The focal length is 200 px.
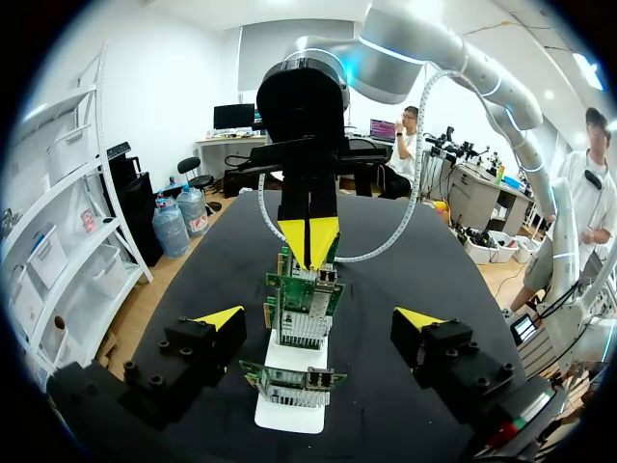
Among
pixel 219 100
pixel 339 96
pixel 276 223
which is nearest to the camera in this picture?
pixel 339 96

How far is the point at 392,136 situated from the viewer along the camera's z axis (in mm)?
2312

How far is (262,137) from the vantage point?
2.099 metres

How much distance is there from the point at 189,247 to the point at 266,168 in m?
1.706

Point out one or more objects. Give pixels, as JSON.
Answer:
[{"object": "network port", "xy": [322, 377]}]

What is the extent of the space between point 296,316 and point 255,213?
41.5cm

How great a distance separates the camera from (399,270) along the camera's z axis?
39.0 centimetres

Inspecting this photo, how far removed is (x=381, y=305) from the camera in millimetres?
318

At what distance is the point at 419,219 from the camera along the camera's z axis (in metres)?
0.574

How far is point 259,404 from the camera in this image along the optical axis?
0.172 metres

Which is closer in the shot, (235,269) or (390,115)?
(235,269)

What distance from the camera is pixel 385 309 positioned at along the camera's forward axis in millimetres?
311

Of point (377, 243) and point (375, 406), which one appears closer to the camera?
point (375, 406)

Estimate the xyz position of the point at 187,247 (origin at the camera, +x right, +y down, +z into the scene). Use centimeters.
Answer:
(-111.9, 9.8, 148.5)

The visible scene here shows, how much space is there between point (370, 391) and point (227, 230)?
457mm

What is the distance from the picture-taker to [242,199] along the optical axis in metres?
0.619

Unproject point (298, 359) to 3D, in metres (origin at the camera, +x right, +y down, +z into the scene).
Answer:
(-0.025, 0.158, 0.225)

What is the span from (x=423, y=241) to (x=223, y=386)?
0.522 meters
